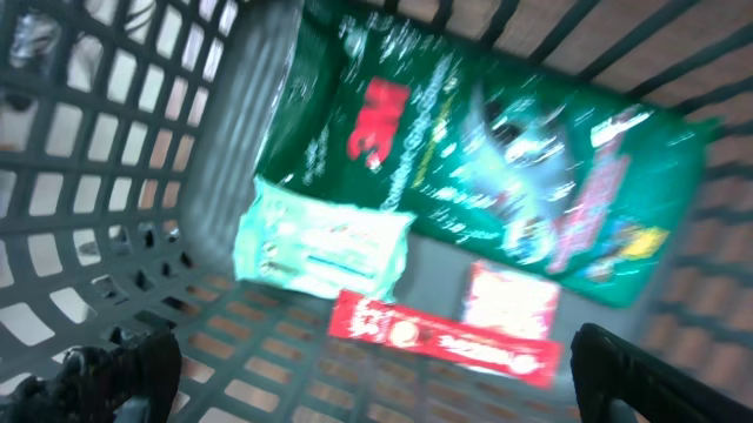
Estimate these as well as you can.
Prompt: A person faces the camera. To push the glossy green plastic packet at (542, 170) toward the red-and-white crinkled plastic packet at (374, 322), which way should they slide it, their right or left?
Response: Right.

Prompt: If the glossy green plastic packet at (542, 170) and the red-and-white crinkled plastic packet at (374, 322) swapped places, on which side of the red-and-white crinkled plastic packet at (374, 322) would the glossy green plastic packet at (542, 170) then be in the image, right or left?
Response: Left.

